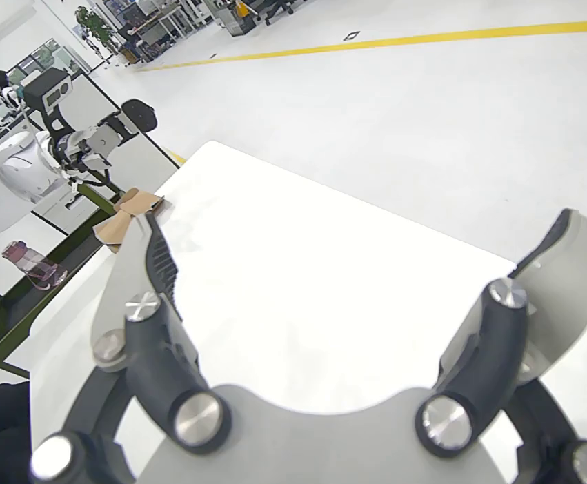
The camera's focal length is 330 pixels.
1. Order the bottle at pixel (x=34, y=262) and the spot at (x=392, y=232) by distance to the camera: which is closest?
the spot at (x=392, y=232)
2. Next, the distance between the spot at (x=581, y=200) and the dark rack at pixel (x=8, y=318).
around 183.5 cm
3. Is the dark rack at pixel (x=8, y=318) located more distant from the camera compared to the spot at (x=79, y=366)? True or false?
true
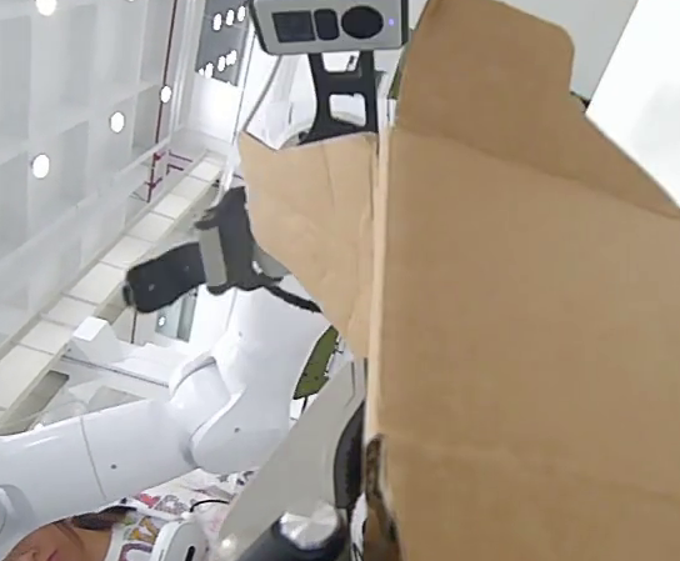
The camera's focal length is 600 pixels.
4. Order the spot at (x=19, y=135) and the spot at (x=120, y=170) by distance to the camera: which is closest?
the spot at (x=19, y=135)
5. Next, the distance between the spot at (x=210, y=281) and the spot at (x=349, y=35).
around 12.2 cm
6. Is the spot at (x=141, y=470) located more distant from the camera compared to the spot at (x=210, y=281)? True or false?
true
